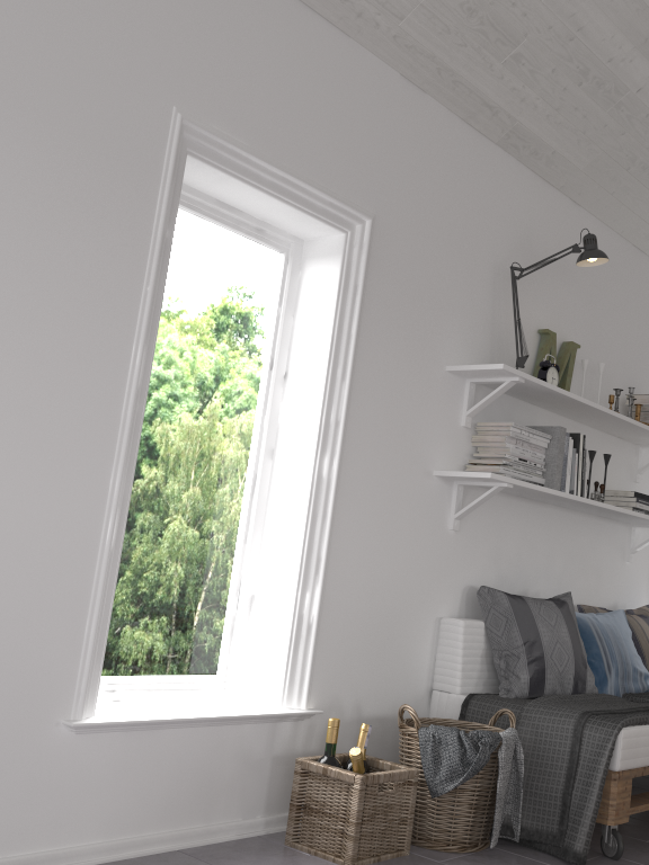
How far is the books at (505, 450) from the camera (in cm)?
407.8
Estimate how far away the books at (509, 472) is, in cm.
403.7
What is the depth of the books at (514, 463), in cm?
406.5
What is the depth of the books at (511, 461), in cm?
405.4
